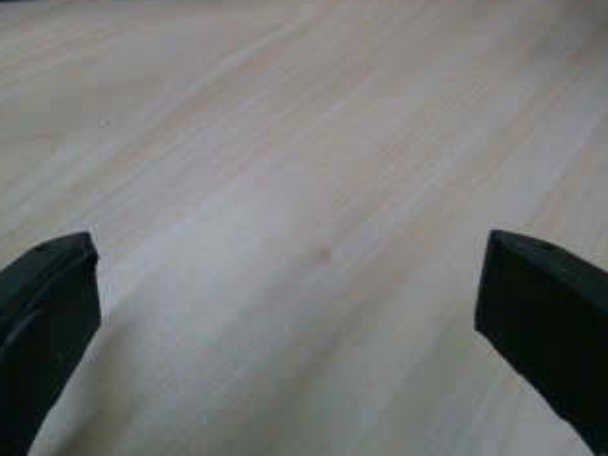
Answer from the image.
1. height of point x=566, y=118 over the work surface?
0.0 cm
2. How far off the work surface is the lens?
12.2 cm
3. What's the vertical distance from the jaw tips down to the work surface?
1.9 cm
